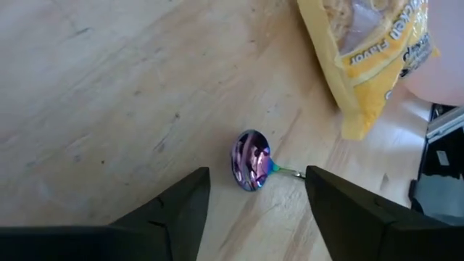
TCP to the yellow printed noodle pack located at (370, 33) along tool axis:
58 millimeters
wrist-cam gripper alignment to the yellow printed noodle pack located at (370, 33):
73 millimeters right, then 64 millimeters up
